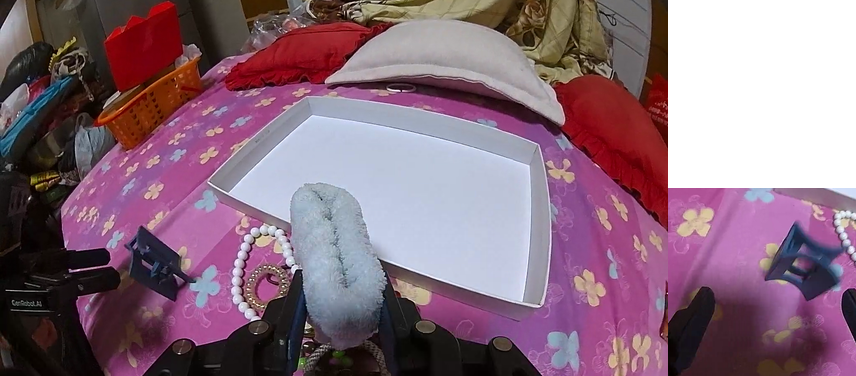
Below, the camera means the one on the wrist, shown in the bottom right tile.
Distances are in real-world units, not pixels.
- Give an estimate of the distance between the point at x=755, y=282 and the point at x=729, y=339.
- ~5.6 cm
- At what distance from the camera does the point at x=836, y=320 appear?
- ~18.7 cm
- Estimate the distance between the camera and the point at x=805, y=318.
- ~18.2 cm
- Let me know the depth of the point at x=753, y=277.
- ~18.5 cm
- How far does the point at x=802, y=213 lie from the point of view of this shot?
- ~21.9 cm
